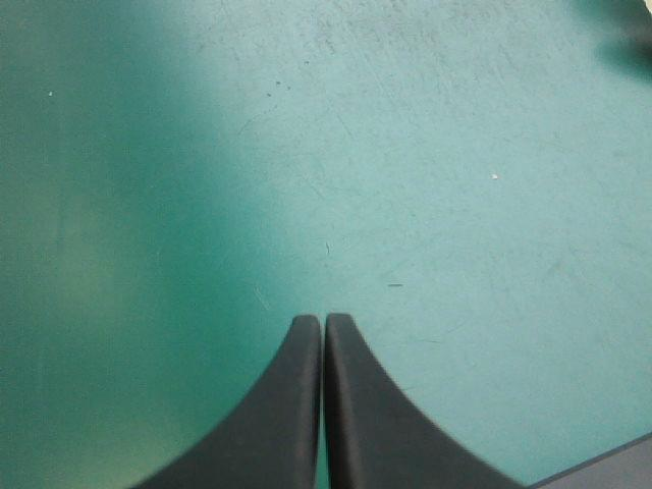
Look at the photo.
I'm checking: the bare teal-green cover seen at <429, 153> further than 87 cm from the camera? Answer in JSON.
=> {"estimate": false}
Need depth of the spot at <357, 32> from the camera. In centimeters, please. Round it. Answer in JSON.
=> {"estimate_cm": 42}
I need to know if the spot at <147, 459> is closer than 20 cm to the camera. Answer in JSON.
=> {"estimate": false}
